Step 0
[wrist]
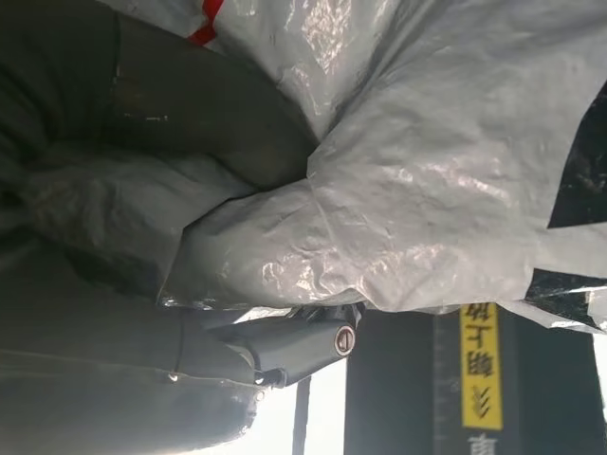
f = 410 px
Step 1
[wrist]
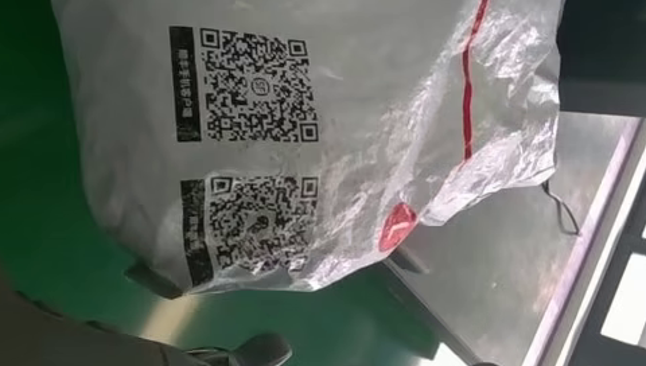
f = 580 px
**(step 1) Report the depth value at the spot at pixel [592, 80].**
387 mm

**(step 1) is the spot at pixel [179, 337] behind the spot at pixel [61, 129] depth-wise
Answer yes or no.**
Yes

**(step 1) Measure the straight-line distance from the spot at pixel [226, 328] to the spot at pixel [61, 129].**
170 mm

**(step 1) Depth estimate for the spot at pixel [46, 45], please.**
288 mm

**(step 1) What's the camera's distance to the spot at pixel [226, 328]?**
393 mm

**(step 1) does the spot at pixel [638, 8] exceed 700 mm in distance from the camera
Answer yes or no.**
No

